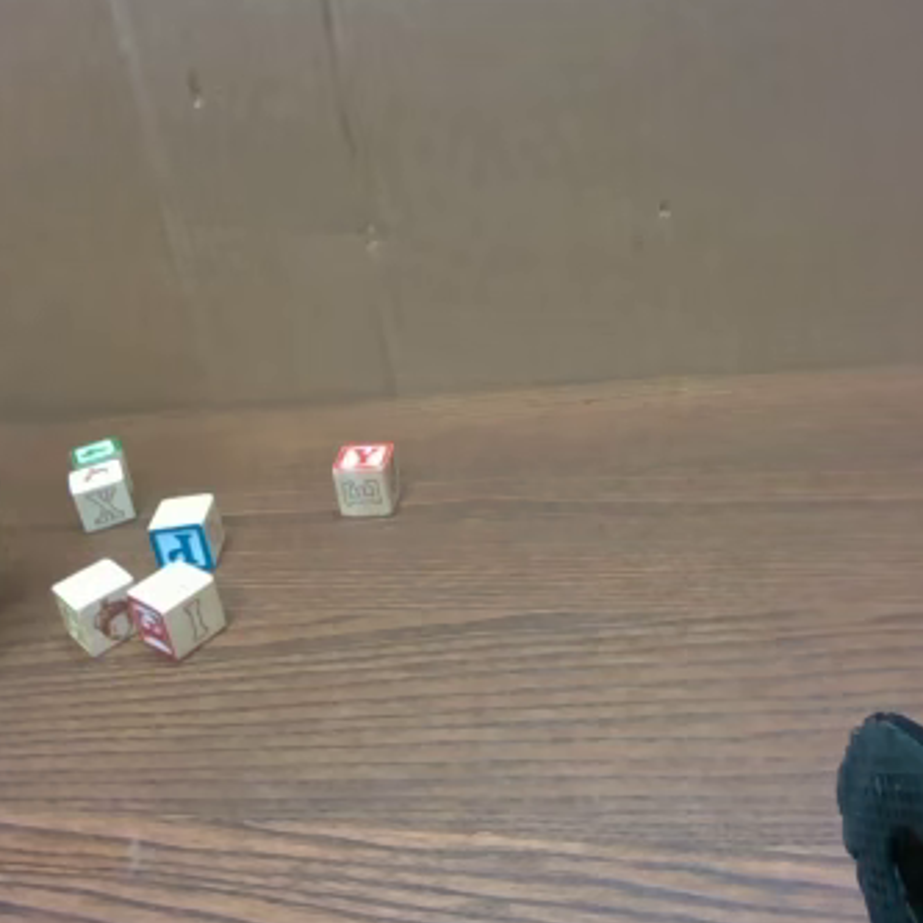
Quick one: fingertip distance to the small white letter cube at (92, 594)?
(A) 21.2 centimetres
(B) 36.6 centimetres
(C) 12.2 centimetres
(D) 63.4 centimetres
(B) 36.6 centimetres
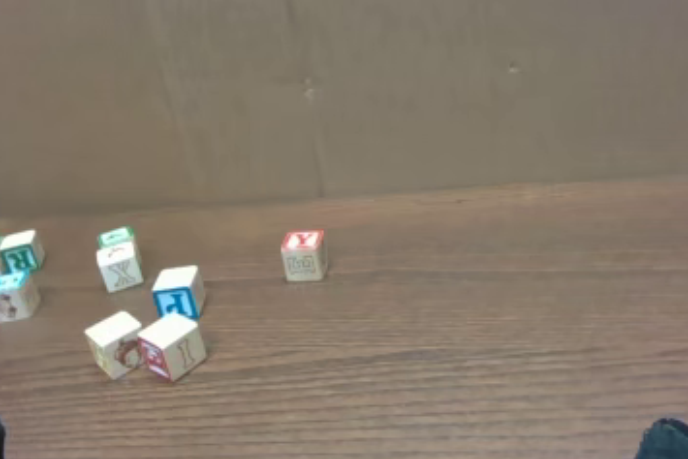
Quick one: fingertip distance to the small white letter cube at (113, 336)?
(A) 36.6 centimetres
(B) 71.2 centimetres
(A) 36.6 centimetres
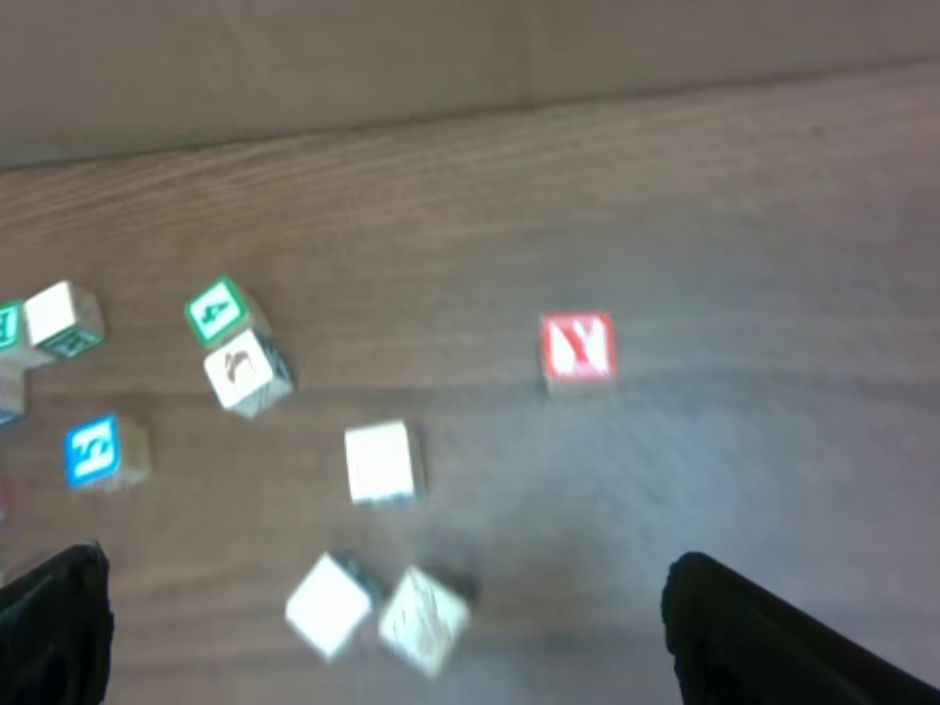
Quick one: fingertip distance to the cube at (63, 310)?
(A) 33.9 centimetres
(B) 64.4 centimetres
(A) 33.9 centimetres
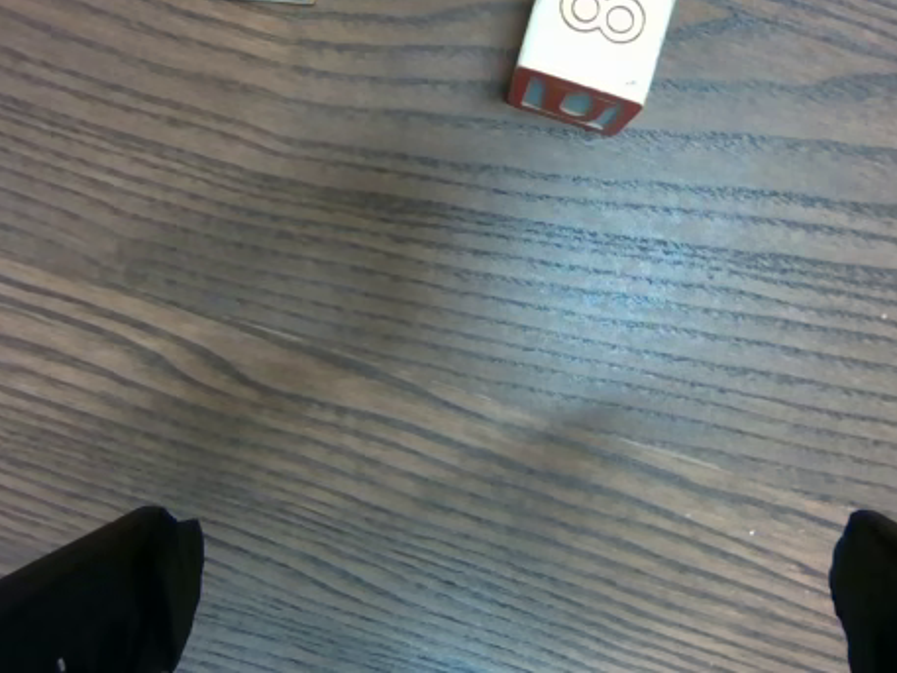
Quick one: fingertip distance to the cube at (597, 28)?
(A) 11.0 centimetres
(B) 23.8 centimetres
(A) 11.0 centimetres
